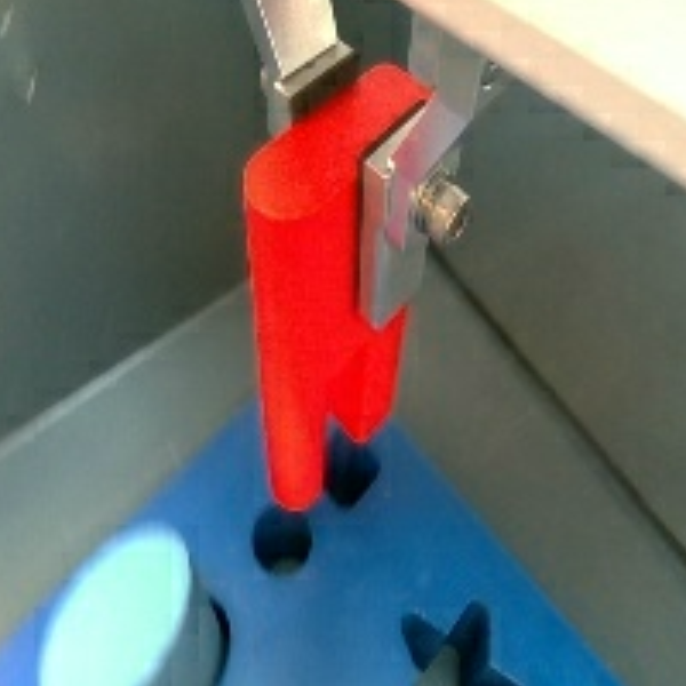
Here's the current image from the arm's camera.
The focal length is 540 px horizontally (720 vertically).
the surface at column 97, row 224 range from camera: 25 cm.
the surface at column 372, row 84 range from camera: 13 cm.
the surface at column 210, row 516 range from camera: 20 cm.
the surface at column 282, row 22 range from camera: 12 cm.
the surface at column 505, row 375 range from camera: 30 cm.
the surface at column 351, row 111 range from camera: 13 cm.
